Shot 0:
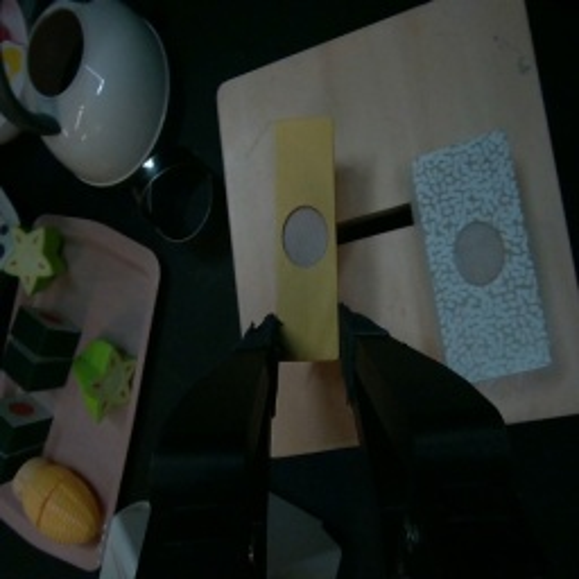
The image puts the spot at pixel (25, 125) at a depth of 24.1 cm.
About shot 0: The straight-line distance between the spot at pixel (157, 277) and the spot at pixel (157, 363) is 5.4 cm.
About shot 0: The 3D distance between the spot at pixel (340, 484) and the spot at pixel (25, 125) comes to 29.3 cm.
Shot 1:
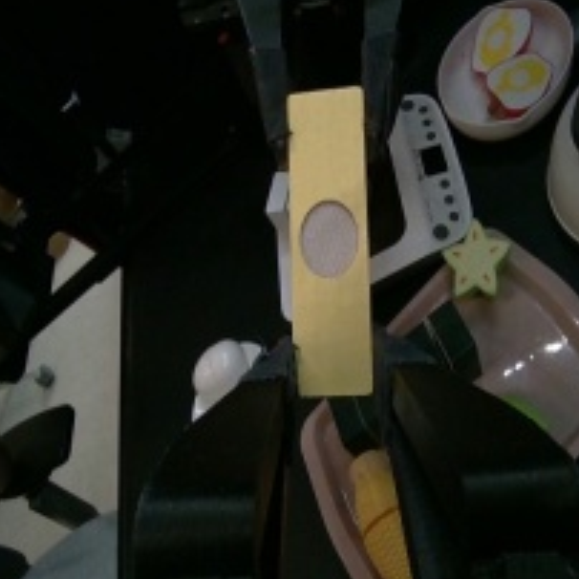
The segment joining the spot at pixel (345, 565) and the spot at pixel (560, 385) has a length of 18.0 cm.
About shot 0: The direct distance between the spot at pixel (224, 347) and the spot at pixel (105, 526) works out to 15.4 cm.
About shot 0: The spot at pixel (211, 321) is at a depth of 28.7 cm.
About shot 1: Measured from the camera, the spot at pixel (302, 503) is 36.5 cm away.
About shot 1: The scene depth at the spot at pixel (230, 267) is 49.0 cm.
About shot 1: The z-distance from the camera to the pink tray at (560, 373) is 30.1 cm.
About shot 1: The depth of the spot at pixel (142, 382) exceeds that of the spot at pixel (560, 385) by 19.4 cm.
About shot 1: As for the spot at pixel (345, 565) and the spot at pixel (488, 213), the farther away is the spot at pixel (488, 213).
